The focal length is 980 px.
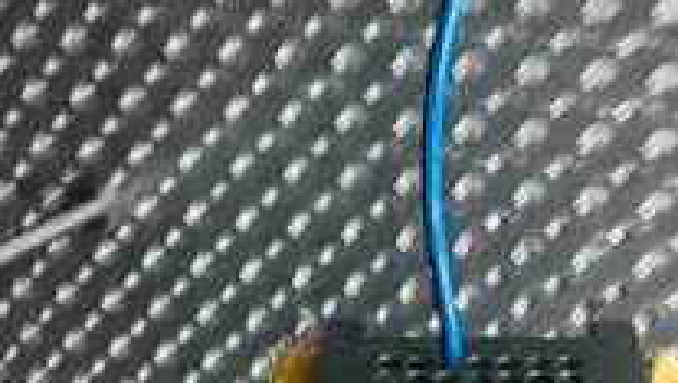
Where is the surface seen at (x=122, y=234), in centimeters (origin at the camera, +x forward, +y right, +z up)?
(37.7, -7.9, -1.6)

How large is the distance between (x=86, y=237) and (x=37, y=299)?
3.9 centimetres

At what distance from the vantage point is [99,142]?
1.214ft

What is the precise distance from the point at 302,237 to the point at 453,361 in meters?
0.231

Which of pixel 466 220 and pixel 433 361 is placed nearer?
pixel 433 361

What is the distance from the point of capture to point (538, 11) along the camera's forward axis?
0.292m

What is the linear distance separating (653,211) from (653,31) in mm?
55

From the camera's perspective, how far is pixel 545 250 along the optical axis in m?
0.314

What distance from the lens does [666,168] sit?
0.291m

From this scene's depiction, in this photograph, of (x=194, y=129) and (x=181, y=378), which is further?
(x=181, y=378)

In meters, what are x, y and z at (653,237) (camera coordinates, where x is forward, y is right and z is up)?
(0.299, 0.098, -0.014)

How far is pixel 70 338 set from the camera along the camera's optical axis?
0.405 meters

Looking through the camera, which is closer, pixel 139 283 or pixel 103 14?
pixel 103 14

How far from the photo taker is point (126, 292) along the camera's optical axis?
385mm

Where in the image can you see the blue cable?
[437, 145]

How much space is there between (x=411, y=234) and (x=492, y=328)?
0.141 feet

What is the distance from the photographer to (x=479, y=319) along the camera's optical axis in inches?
13.03

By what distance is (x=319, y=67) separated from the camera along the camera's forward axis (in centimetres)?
32.5
